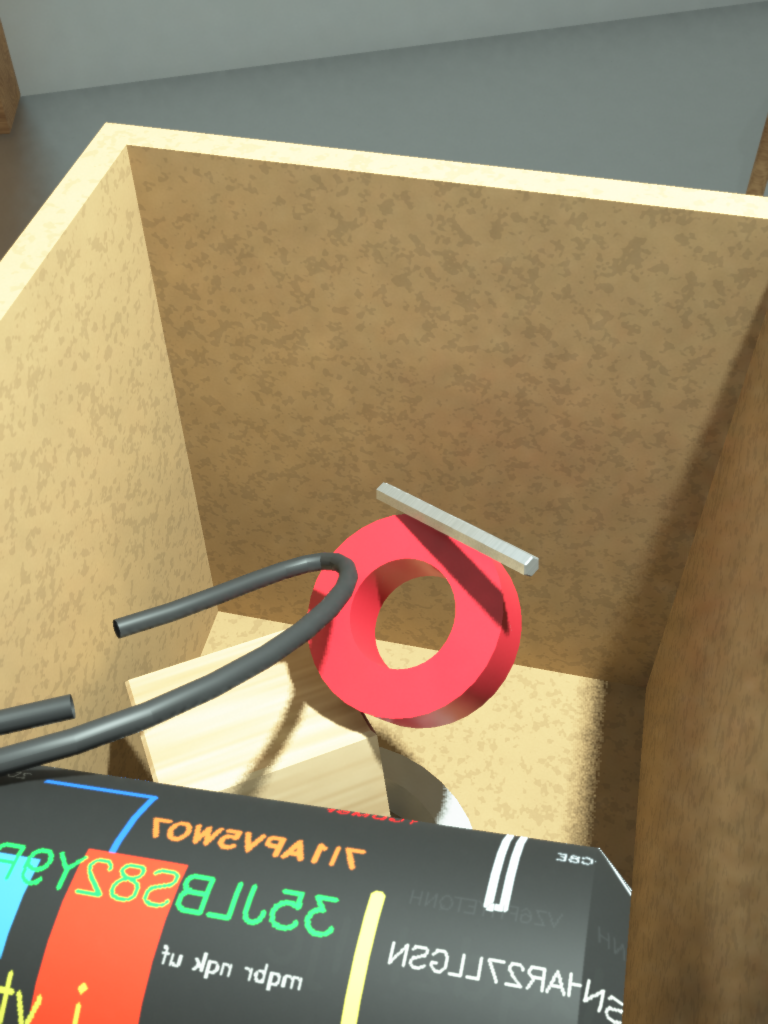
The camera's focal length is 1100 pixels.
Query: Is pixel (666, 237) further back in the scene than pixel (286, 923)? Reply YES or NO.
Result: YES
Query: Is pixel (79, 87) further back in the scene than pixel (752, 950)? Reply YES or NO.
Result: YES
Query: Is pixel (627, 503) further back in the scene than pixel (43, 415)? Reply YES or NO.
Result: YES
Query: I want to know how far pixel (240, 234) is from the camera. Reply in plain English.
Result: Approximately 31.9 cm.
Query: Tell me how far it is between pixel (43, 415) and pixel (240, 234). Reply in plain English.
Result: That's roughly 8.1 cm.
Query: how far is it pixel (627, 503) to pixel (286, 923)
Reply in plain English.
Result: That's roughly 22.9 cm.
